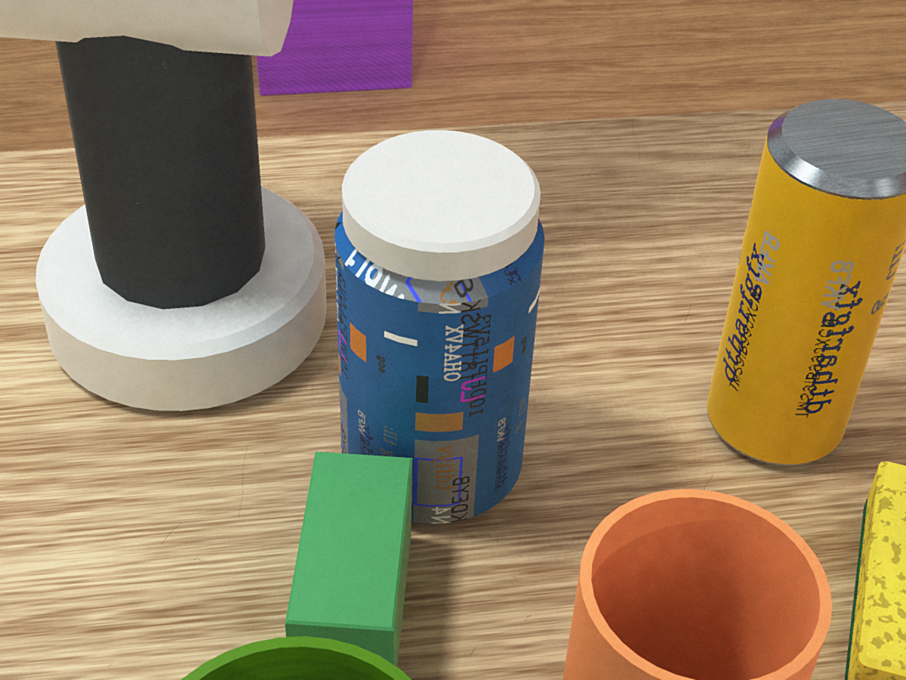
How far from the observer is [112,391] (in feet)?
1.767

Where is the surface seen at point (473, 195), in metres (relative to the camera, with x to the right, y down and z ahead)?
(0.006, -0.045, 0.437)

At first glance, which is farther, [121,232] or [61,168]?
[61,168]

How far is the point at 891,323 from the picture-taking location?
1.955ft

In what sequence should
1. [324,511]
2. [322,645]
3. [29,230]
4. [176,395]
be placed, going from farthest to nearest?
1. [29,230]
2. [176,395]
3. [324,511]
4. [322,645]

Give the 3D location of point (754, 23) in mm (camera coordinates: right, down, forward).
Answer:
(458, -480, 2147)

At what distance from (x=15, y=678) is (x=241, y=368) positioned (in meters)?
0.140

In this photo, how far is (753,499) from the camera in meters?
0.522

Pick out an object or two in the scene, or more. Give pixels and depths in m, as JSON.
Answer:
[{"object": "can", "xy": [811, 280], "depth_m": 0.469}]

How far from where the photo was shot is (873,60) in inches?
81.99

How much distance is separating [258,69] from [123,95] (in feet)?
4.892

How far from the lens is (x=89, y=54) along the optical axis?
1.520 ft

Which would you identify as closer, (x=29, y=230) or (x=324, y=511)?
(x=324, y=511)

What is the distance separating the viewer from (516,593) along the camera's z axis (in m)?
0.488

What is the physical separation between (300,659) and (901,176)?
0.243 metres

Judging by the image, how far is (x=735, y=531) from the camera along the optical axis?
399 millimetres

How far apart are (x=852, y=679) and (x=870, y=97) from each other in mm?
1688

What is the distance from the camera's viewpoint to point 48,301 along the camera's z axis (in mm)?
539
